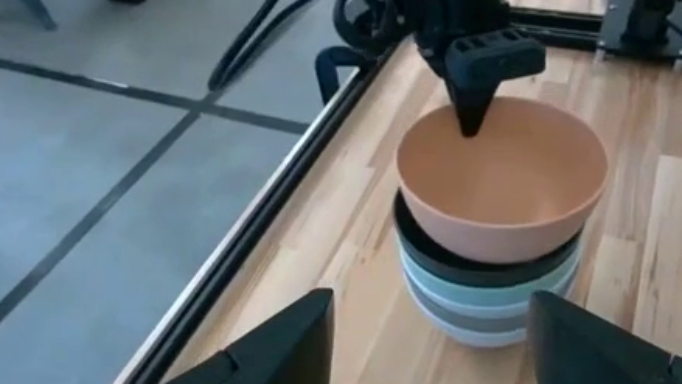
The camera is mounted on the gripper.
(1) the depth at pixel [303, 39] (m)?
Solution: 2.657 metres
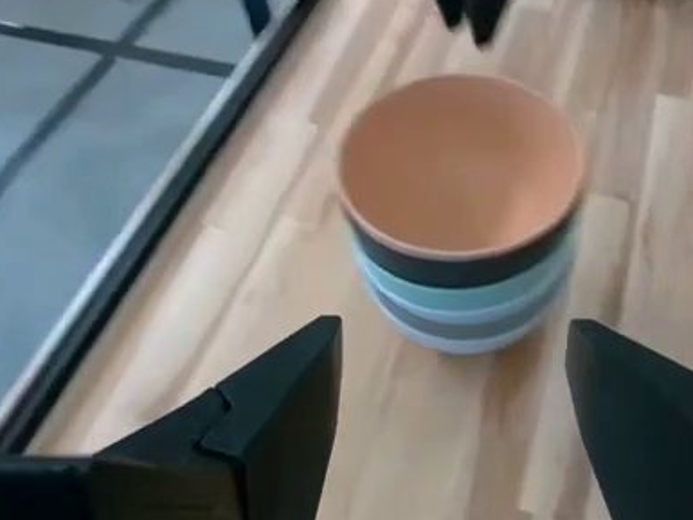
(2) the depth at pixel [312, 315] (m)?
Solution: 0.486 metres
